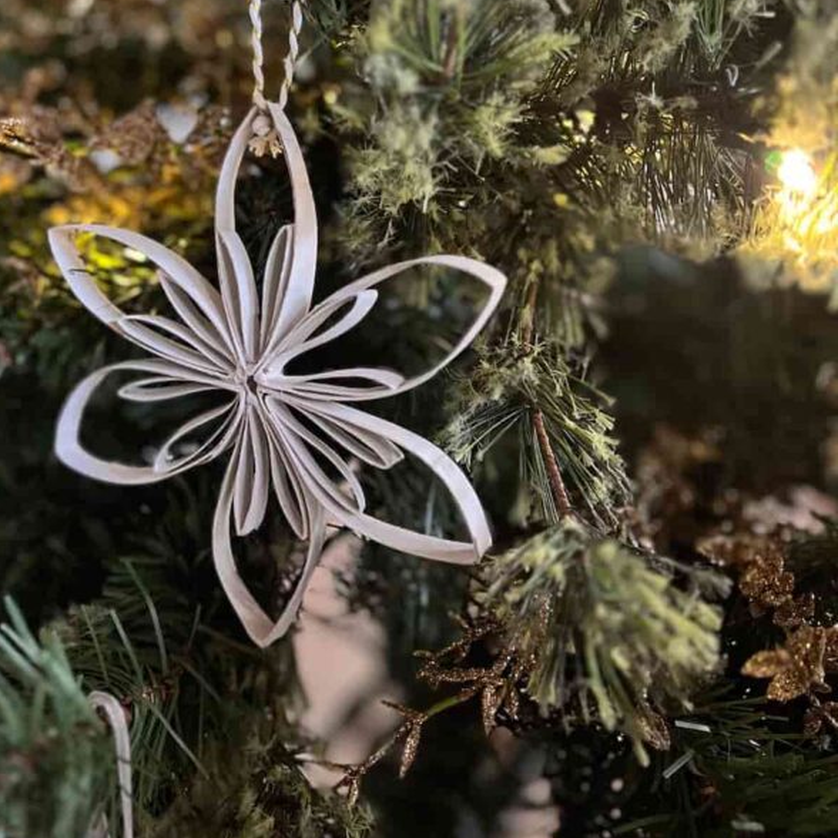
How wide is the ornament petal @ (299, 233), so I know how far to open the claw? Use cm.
2
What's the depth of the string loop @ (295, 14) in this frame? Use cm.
36
